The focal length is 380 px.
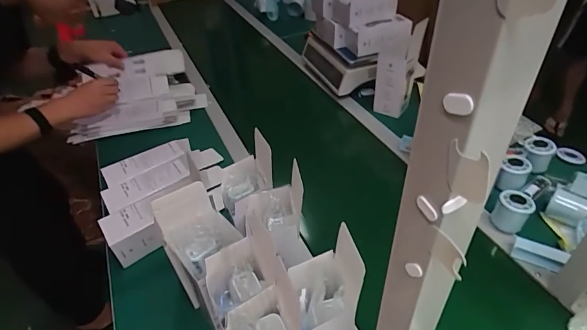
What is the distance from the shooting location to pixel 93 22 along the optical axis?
1710 mm

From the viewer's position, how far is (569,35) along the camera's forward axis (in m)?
1.756

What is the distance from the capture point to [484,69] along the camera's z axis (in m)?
0.170

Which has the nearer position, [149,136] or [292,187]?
[292,187]

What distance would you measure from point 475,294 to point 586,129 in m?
1.730

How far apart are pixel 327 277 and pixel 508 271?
467 mm

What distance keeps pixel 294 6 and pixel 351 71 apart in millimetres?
620

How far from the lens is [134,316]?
2.029ft

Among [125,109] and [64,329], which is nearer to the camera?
[125,109]

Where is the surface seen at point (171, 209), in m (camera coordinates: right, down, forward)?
(-0.153, 0.055, 0.470)

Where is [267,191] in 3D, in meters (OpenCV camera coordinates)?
(-0.036, 0.036, 0.521)

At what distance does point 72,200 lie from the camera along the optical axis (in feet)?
4.801

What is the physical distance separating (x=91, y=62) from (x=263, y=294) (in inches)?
35.74

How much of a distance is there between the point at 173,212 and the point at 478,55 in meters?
0.400

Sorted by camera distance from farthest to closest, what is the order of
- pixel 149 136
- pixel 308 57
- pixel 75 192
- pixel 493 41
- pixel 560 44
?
pixel 560 44 → pixel 75 192 → pixel 308 57 → pixel 149 136 → pixel 493 41

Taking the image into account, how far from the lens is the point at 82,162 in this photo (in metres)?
1.422

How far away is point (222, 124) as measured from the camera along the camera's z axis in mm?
1203

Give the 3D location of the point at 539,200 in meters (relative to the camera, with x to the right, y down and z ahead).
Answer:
(0.470, 0.067, 0.717)

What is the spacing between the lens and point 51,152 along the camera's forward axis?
4.412ft

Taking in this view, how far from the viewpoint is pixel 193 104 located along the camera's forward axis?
1.052 m

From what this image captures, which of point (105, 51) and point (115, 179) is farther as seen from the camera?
point (105, 51)

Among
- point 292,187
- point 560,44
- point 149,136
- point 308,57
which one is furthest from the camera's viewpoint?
point 560,44

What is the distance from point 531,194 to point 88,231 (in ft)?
5.166
